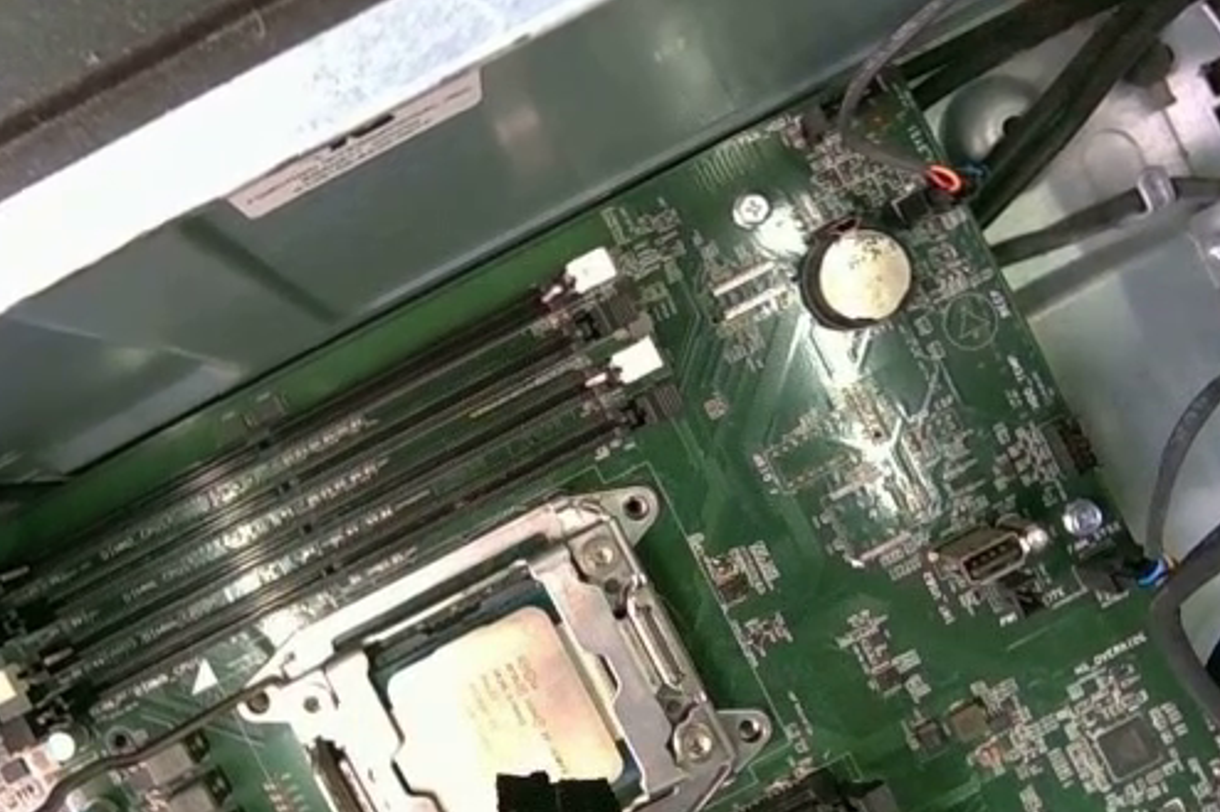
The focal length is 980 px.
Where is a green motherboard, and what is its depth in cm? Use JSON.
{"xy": [873, 526], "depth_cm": 21.6}
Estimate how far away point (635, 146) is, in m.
0.190
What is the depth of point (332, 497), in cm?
21.4
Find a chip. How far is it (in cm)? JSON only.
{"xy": [1129, 746], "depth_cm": 21.8}
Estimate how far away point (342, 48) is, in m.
0.066
